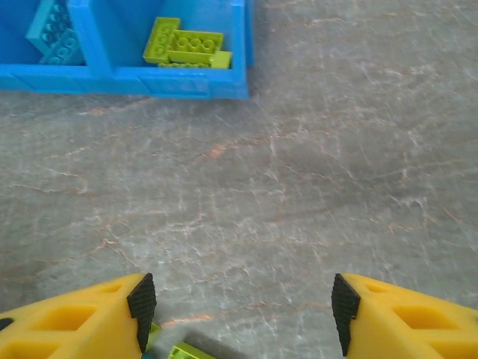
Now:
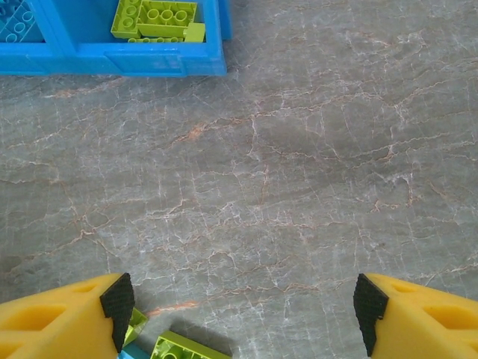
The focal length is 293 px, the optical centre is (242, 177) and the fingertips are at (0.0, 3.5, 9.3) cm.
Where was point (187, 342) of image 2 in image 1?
[201, 354]
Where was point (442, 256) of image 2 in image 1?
[457, 280]
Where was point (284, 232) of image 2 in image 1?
[298, 250]
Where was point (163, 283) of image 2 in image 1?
[180, 294]
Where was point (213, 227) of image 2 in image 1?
[230, 242]
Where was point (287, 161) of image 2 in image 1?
[304, 181]
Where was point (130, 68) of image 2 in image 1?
[159, 90]
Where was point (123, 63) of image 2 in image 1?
[153, 85]
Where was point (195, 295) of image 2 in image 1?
[210, 308]
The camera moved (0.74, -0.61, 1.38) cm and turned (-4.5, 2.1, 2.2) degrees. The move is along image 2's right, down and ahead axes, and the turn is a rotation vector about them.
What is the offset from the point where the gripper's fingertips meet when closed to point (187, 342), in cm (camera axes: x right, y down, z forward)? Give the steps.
Match in image 1: (201, 354)
Lens distortion: small
Corrected for the turn = (201, 354) rotated by (4.5, -2.1, -2.2) degrees = (198, 326)
Disparity in y = 326 - 342 = -16 px
Pixels from centre = 326 - 177 = 149 px
Depth = (focal length · move down - pixels from centre · move ahead) / disparity = (293 · (-0.61) - 149 · 1.38) / (-16) = (-178.73 - 205.62) / (-16) = -384.35 / (-16) = 24.0 cm
Right of the camera = (x - centre x) · depth / focal length = (187 - 242) · 24.0 / 293 = -4.5 cm
Down from the camera = (y - centre y) · depth / focal length = (342 - 177) · 24.0 / 293 = 13.5 cm
From the fingertips = (right, down, depth) - fingertips = (-4.5, 13.5, 24.0) - (0.0, 3.5, 9.3) = (-4.5, 10.0, 14.7) cm
Would closing now pinch that exact spot? no
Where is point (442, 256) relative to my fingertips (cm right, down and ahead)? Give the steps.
Match in image 1: (457, 280)
Lens distortion: small
Corrected for the turn = (457, 280) rotated by (4.5, -2.1, -2.2) degrees = (439, 245)
Disparity in y = 245 - 256 = -11 px
Pixels from centre = 245 - 177 = 68 px
Depth = (focal length · move down - pixels from centre · move ahead) / disparity = (293 · (-0.61) - 68 · 1.38) / (-11) = (-178.73 - 93.84) / (-11) = -272.57 / (-11) = 24.8 cm
Right of the camera ≈ 17.2 cm
Down from the camera ≈ 6.8 cm
From the fingertips = (right, down, depth) - fingertips = (17.2, 6.8, 24.8) - (0.0, 3.5, 9.3) = (17.2, 3.3, 15.5) cm
Would closing now pinch that exact spot? no
